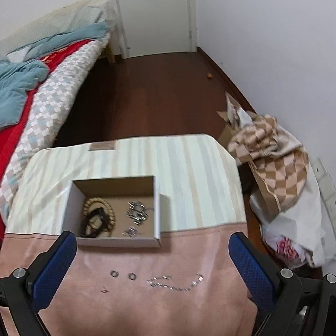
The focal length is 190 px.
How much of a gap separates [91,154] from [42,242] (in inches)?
10.51

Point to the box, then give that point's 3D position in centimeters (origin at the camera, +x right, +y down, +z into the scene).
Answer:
[157,214], at (-1.7, 7.5, 29.8)

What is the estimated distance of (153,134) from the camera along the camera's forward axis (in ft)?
3.804

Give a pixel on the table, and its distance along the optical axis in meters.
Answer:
(154, 322), 0.244 meters

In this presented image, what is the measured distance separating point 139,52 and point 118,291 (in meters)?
2.438

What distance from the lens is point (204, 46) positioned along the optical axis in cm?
182.4

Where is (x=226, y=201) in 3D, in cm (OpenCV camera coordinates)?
(12.7, 7.1, 38.3)

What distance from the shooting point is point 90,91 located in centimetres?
156.5

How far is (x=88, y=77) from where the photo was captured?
5.852 feet

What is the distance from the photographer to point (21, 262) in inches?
11.49

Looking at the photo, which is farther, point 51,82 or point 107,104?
point 107,104

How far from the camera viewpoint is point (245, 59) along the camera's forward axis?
1.085 metres

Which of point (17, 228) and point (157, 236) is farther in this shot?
point (17, 228)

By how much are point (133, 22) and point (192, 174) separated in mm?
2154

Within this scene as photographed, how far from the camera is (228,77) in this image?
57.45 inches

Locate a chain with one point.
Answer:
(177, 289)

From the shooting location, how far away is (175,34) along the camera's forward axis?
1855 mm

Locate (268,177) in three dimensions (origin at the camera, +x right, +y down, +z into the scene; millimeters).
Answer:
(424, 35, 701)

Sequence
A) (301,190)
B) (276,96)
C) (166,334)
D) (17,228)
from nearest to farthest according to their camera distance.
(166,334) < (17,228) < (301,190) < (276,96)

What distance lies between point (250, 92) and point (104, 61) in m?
1.800
